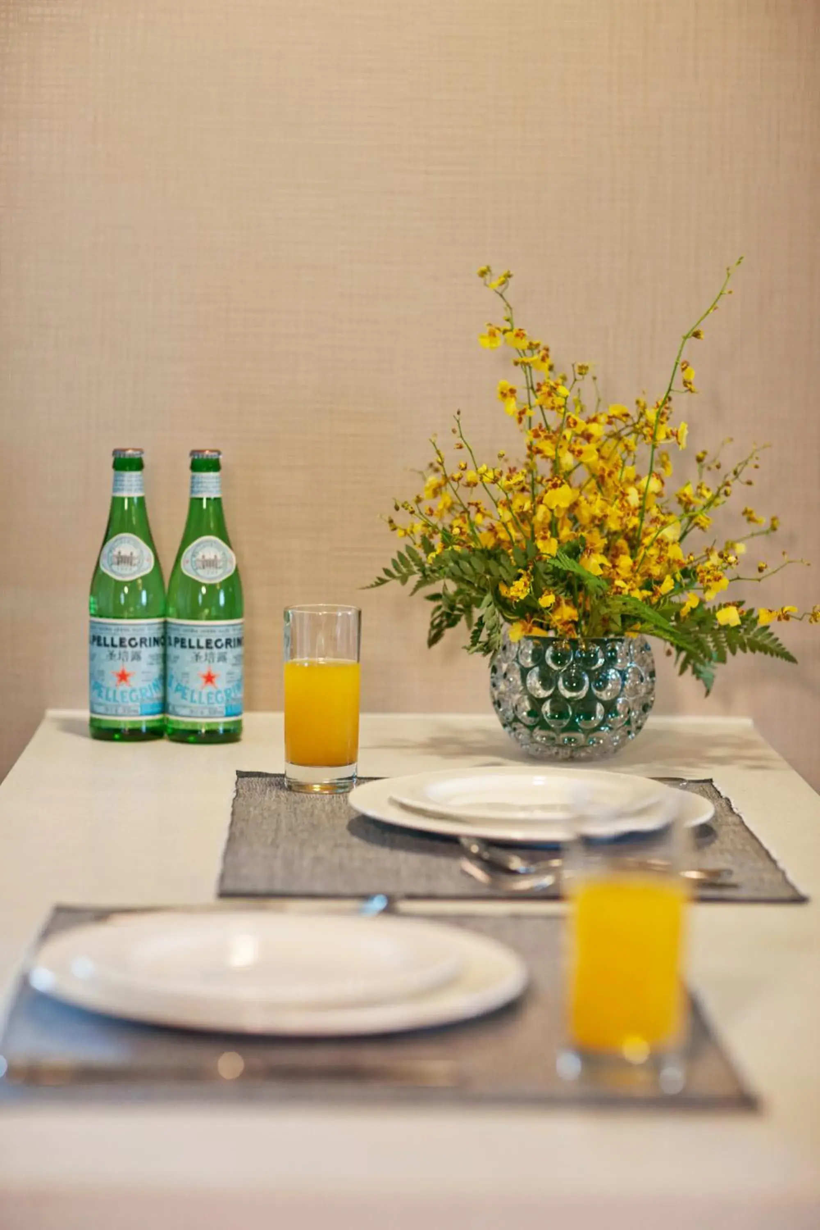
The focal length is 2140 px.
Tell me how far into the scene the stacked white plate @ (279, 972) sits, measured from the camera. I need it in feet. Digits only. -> 4.0
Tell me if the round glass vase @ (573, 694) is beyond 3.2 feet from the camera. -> Yes
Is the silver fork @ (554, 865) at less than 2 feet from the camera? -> No
